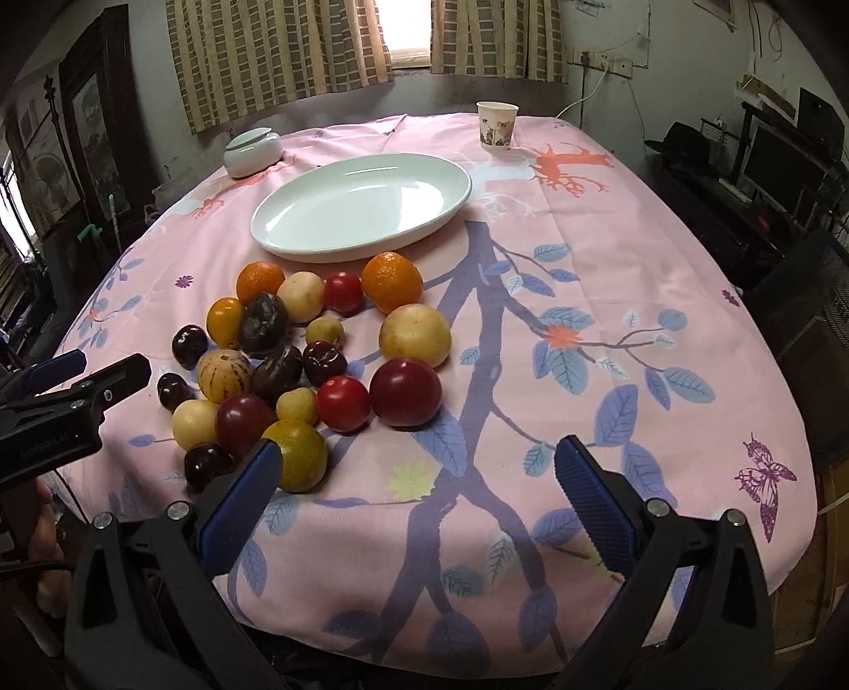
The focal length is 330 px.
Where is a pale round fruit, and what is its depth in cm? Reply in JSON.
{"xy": [417, 331], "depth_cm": 19.6}
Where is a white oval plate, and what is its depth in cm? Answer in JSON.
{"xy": [364, 207], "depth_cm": 35.8}
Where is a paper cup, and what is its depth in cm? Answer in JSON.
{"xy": [496, 118], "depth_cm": 43.3}
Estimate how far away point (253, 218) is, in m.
0.320
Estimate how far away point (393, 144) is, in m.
0.538
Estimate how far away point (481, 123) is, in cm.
45.9
